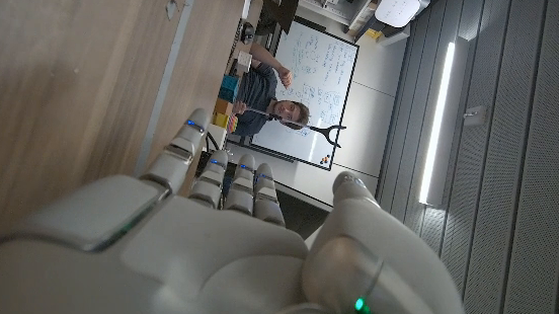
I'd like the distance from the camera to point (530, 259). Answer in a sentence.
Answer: The z-distance from the camera to point (530, 259) is 1.106 meters.
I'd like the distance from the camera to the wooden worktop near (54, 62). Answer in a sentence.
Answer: The z-distance from the camera to the wooden worktop near (54, 62) is 0.111 meters.
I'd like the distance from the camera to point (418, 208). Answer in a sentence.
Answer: The z-distance from the camera to point (418, 208) is 1.827 meters.
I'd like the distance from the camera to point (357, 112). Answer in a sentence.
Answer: The z-distance from the camera to point (357, 112) is 2.416 meters.
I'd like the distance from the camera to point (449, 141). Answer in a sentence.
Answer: The z-distance from the camera to point (449, 141) is 1.684 meters.
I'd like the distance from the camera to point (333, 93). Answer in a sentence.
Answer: The z-distance from the camera to point (333, 93) is 2.120 meters.
